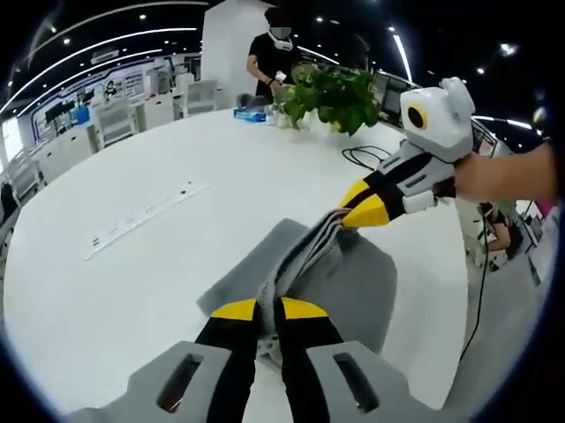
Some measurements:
1. Say the depth of the soft grey cloth towel at (350, 290).
(A) 341 mm
(B) 195 mm
B
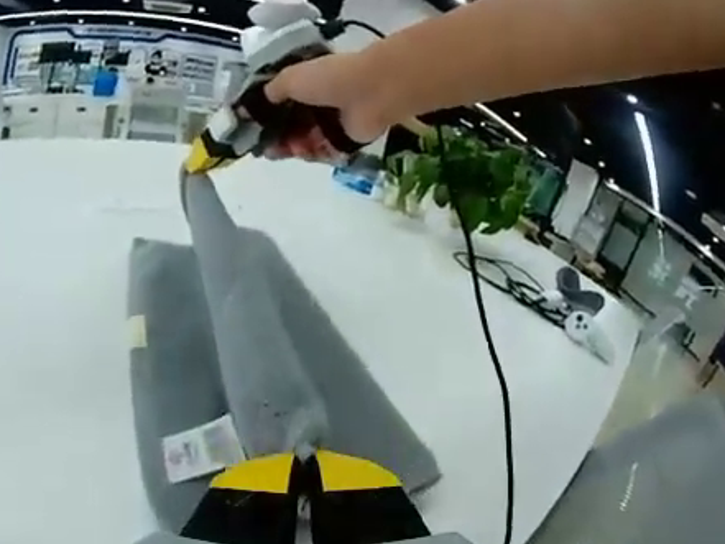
2. Say the depth of the potted green plant at (462, 178).
(A) 780 mm
(B) 542 mm
(C) 1123 mm
A
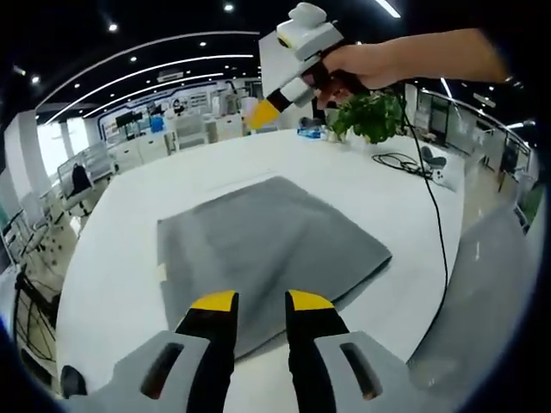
3. Say the depth of the white table at (120, 258).
(A) 990 mm
(B) 528 mm
(C) 282 mm
C
